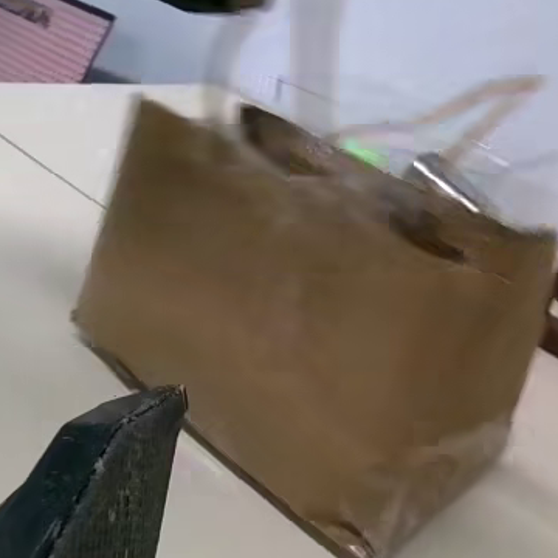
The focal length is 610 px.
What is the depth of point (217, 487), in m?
0.27
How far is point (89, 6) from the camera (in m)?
0.94
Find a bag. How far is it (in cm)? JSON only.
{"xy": [347, 323], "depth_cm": 23.3}
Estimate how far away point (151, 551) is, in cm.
8.5
